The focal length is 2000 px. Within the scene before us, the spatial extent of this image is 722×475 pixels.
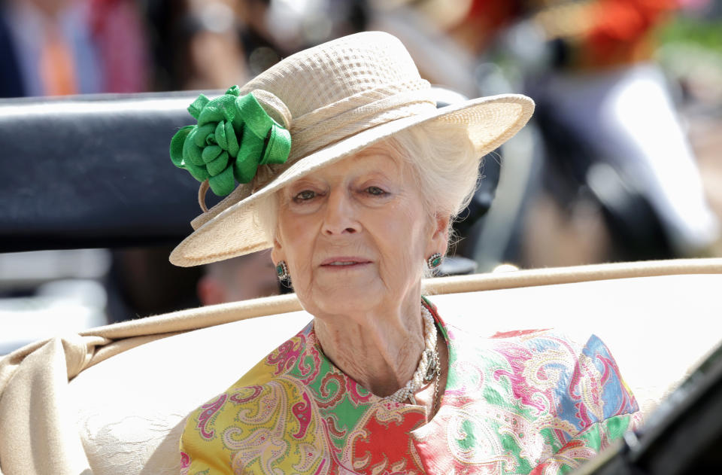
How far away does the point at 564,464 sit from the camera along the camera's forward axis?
3928 mm

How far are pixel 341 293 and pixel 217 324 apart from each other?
119 cm

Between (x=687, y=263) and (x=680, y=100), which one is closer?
(x=687, y=263)

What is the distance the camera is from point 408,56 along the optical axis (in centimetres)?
416

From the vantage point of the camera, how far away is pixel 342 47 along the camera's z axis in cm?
397

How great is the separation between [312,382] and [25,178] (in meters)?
1.33

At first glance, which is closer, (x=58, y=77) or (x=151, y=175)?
(x=151, y=175)

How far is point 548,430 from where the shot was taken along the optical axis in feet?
13.1

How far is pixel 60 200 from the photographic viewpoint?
202 inches

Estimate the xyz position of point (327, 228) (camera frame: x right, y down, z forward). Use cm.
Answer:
(-7, -2, 388)

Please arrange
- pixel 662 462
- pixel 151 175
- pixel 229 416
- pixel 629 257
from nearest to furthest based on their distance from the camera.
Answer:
1. pixel 662 462
2. pixel 229 416
3. pixel 151 175
4. pixel 629 257

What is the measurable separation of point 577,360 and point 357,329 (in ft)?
1.66

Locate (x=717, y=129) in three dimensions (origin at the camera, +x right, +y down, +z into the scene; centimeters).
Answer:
(314, -95, 1759)

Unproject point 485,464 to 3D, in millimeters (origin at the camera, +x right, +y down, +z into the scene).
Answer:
(242, 440, 3877)

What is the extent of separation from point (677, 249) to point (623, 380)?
21.2 ft

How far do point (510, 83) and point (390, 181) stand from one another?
27.1ft

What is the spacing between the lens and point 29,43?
11.1m

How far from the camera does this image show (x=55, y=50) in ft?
38.0

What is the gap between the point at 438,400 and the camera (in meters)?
4.13

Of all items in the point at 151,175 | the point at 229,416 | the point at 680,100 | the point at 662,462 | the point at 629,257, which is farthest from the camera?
the point at 680,100

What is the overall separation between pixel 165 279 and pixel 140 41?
4669mm

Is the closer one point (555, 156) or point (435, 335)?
point (435, 335)

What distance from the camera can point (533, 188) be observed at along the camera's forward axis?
1009cm
